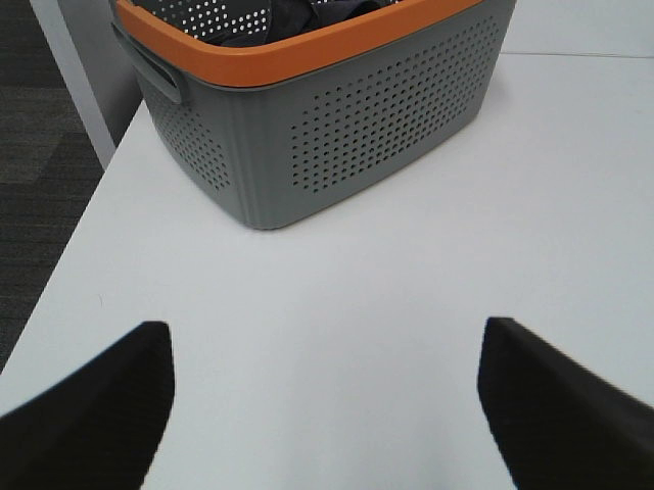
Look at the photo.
Question: which is deeper the surface at (243, 327) or the gray basket at (399, 134)
Use a full sentence. Write "missing" for anything that's not in the picture.
Answer: Between the surface at (243, 327) and the gray basket at (399, 134), the one lying at greater depth is the gray basket at (399, 134).

Question: Give the depth of the surface at (561, 17) relative to the camera. Use a full sentence.
Answer: Looking through the camera, the surface at (561, 17) is about 76.4 cm away.

Question: How far away from the viewer does the surface at (547, 309) sit? Use a full sentence.
Answer: Measured from the camera, the surface at (547, 309) is 42.1 cm away.

